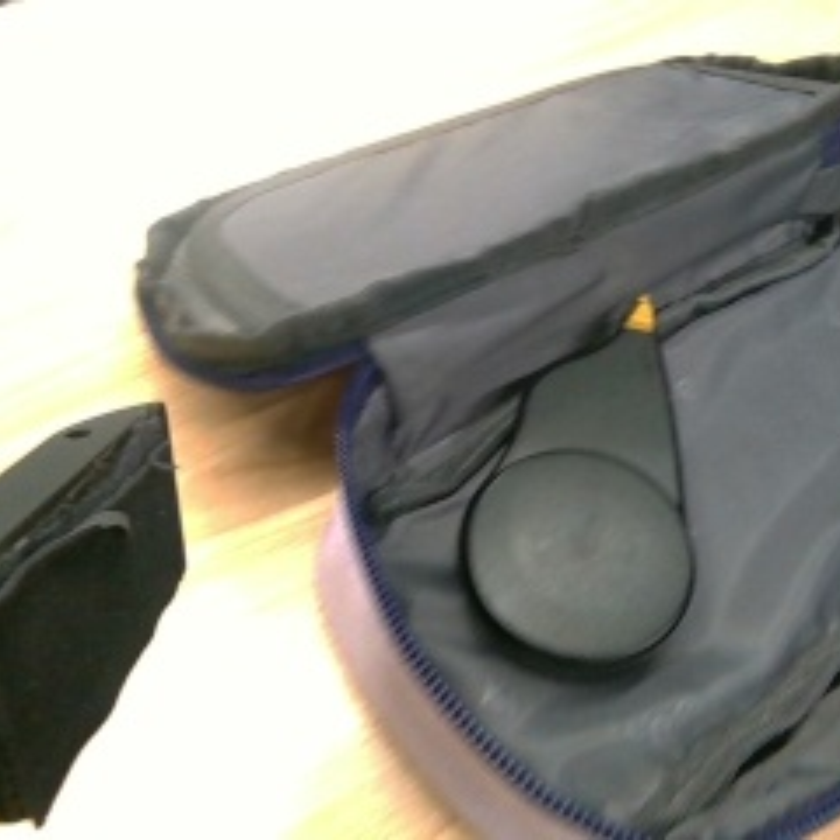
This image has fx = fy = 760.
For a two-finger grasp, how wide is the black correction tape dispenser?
0.047 m
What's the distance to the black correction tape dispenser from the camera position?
0.160 m
